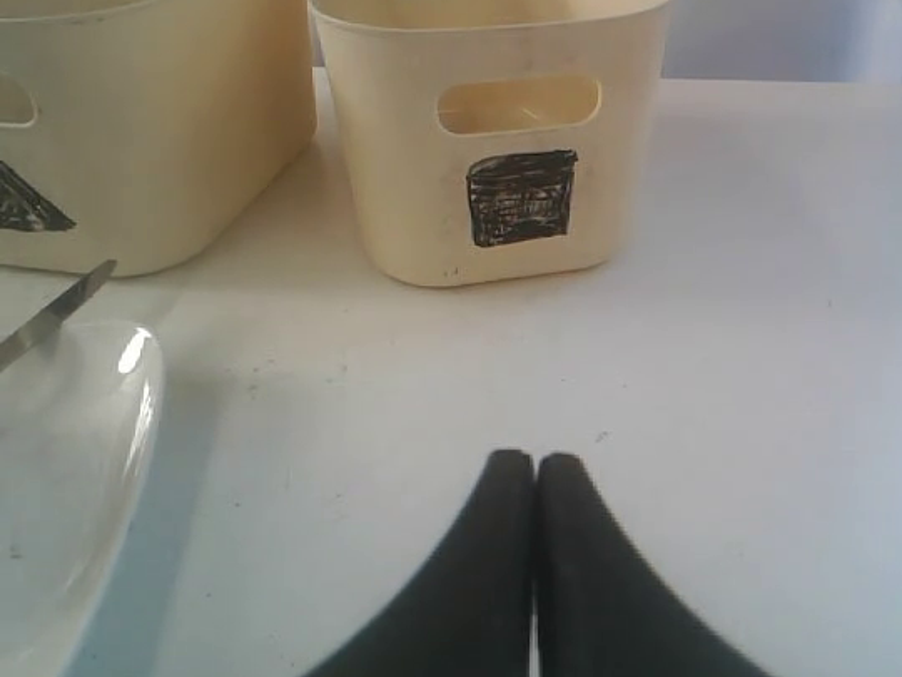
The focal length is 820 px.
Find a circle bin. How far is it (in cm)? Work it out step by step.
Position in the image: (495, 45)
Endpoints: (334, 102), (650, 102)
Size in pixels = 650 - 334 = 316 px
Real size ~ 15.4 cm
Depth = focal length * real size / size in pixels = 820 * 15.4 / 316 = 40.0 cm
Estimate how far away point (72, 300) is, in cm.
43.8
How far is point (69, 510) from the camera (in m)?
0.33
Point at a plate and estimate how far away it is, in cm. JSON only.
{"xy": [79, 397], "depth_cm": 37.5}
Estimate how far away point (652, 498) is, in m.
0.33
